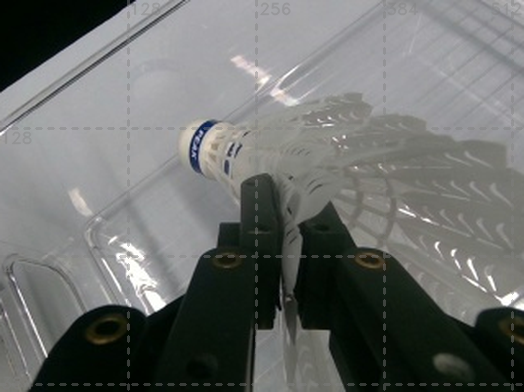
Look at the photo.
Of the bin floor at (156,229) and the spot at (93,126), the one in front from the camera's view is the bin floor at (156,229).
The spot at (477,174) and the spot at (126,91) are 0.19 meters apart.
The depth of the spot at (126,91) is 0.22 meters.
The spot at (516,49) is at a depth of 0.18 meters.
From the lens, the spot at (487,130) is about 0.17 meters away.
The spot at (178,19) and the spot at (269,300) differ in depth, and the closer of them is the spot at (269,300).
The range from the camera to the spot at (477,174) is 0.15 meters.
